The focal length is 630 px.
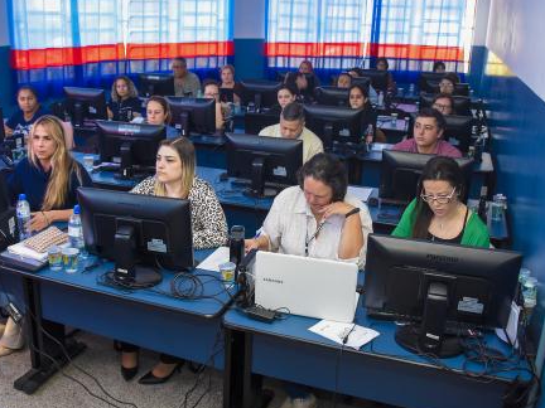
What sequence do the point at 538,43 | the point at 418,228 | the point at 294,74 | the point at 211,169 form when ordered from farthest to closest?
the point at 294,74
the point at 211,169
the point at 538,43
the point at 418,228

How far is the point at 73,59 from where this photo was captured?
24.0 ft

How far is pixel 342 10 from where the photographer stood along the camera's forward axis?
32.7 feet

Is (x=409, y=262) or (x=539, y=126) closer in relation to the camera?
(x=409, y=262)

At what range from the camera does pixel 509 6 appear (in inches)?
247

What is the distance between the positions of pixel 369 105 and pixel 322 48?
4.28 metres

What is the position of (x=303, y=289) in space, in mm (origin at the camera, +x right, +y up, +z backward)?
(117, -325, -2402)

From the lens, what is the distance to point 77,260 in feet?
9.39

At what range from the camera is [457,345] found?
2.35 m

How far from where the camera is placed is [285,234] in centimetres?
305

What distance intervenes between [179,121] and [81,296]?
2.65 m

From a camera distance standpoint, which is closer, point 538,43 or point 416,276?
point 416,276

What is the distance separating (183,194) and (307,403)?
1.17 meters

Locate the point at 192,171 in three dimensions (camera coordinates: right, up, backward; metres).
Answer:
(-0.41, 0.16, -3.17)

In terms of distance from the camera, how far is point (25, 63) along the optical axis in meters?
6.62

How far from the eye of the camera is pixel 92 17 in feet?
24.7

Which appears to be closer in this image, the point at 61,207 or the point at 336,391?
the point at 336,391

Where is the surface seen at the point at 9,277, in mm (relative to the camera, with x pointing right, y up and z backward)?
(-1358, -381, -3144)

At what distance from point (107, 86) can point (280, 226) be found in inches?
218

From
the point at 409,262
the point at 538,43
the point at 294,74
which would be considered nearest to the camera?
the point at 409,262

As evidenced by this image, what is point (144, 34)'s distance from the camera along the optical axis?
27.5ft

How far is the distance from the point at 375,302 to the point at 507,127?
10.4 ft

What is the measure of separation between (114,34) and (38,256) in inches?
224
